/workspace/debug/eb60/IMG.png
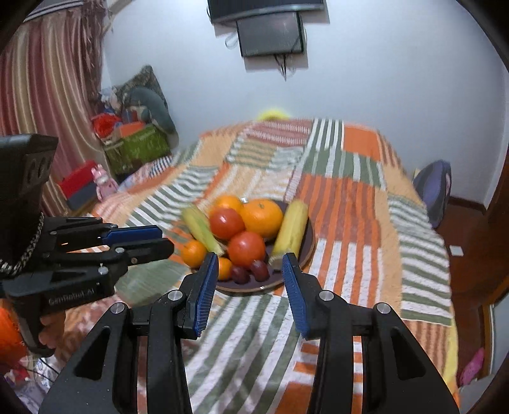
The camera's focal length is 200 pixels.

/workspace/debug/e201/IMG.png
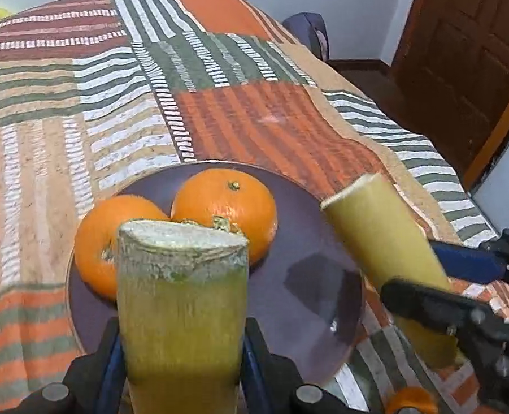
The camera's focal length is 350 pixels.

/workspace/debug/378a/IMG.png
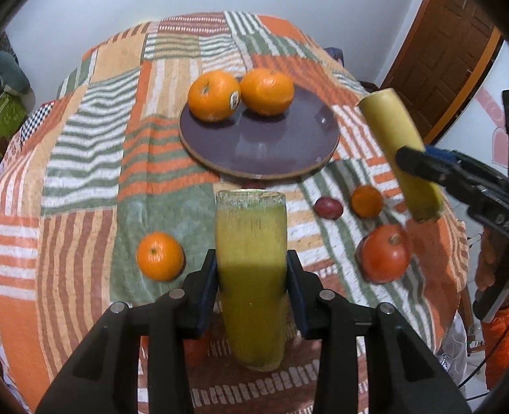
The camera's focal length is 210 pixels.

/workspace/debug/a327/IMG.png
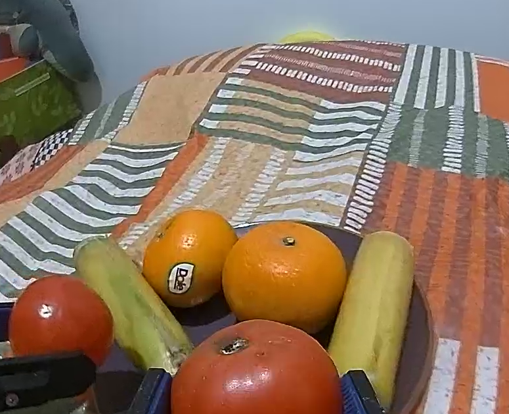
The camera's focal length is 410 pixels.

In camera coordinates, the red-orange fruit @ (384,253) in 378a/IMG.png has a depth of 13.7 cm.
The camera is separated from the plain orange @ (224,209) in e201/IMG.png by 20.2 cm.
